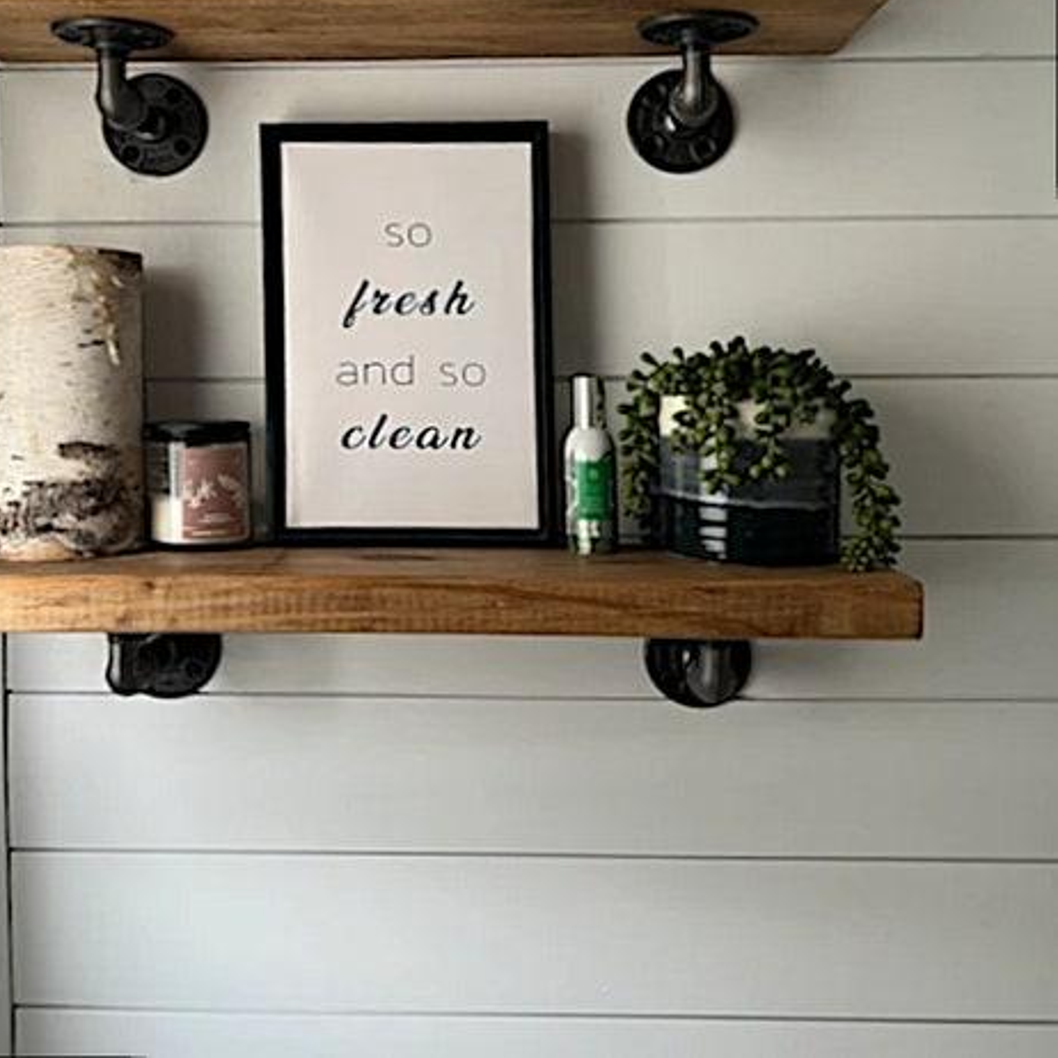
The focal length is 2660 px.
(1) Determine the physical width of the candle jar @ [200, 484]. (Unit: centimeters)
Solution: About 7.3 cm
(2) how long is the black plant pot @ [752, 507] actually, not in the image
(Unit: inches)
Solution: About 4.9 in
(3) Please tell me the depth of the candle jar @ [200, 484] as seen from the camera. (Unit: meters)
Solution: About 1.878 m
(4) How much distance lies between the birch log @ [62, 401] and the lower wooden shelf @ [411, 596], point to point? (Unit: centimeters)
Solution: About 28.5 cm
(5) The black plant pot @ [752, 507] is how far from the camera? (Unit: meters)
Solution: About 1.793 m
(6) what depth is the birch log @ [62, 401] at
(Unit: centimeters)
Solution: About 184.2 cm
